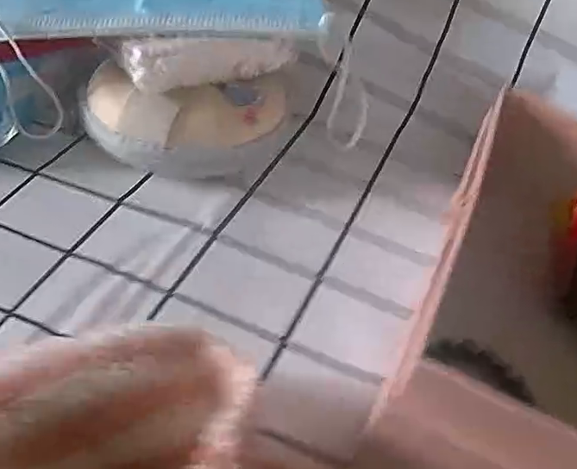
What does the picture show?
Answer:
A white surface with dark grid lines holds a round cream-coloured item in clear wrapping beneath a blue face mask, with a pink open container at the right and a fuzzy orange-and-white striped item at the lower left.
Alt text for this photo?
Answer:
Household items and a pink open-topped box on a white cloth with a black grid pattern.
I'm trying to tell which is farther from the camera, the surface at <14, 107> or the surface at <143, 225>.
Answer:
The surface at <14, 107>.
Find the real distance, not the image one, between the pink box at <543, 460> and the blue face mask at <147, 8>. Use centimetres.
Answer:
23.4 cm.
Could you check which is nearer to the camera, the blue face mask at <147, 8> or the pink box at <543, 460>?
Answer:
The pink box.
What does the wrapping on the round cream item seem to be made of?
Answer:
It looks like clear plastic.
